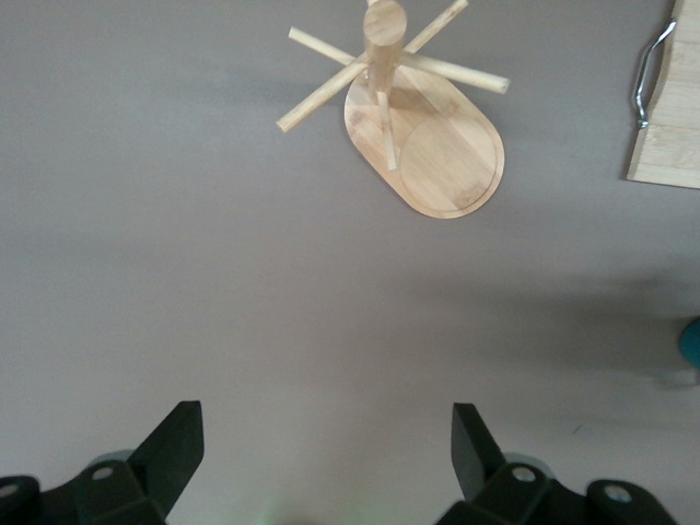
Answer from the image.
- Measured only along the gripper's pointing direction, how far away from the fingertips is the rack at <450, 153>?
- 37.0 centimeters.
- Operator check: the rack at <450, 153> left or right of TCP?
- Right.
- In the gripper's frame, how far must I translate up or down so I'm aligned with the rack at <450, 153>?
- 16.9 centimeters up.
